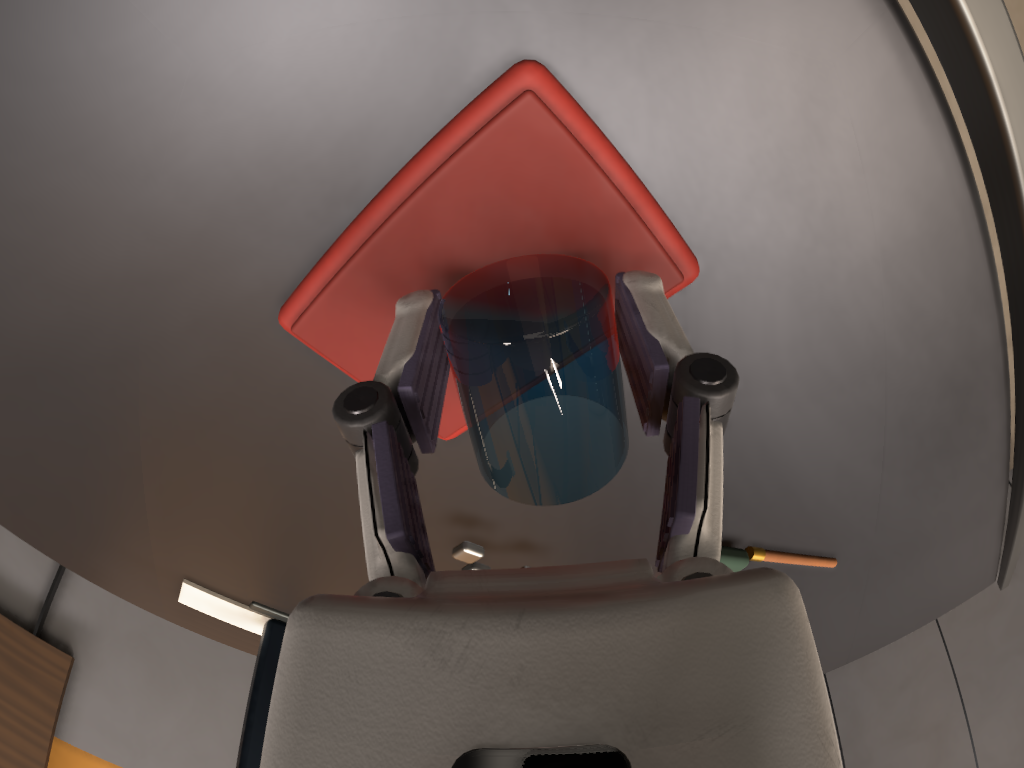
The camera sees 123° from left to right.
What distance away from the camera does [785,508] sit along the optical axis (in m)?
0.29

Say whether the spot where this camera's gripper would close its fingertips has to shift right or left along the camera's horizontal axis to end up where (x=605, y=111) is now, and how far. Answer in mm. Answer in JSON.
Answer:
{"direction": "right", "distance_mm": 24}

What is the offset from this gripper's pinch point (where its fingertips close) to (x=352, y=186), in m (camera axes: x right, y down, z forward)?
(-0.061, -0.056, 0.014)

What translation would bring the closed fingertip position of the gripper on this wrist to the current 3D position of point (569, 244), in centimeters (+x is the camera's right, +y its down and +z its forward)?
(1.3, -3.2, 1.3)

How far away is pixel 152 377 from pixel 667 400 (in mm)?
254

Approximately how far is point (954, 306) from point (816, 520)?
202mm

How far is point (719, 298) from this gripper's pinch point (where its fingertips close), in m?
0.09

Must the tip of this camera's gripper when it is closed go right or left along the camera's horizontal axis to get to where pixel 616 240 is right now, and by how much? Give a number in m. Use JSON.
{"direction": "right", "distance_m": 0.028}

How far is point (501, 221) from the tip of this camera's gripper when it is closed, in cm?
4.0

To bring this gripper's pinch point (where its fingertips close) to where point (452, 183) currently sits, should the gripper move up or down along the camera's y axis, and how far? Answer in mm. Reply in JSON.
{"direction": "up", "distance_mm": 47}

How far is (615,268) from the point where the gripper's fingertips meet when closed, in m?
0.04

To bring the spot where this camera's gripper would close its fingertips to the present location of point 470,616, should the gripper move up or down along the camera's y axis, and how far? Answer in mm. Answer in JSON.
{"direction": "down", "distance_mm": 42}

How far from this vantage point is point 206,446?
0.810ft

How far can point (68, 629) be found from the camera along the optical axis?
3.088ft

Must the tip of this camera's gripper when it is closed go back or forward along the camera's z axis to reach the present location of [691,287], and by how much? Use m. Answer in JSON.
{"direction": "forward", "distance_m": 0.043}

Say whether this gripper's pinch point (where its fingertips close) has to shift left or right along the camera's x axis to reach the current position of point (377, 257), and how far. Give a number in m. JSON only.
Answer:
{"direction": "left", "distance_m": 0.051}

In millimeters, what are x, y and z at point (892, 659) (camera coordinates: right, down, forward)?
(2551, 1847, 2075)

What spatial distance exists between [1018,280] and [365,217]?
31.4 centimetres

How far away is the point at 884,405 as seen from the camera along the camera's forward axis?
0.740 feet

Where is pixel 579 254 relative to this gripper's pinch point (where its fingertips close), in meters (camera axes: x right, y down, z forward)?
(0.016, -0.029, 0.016)
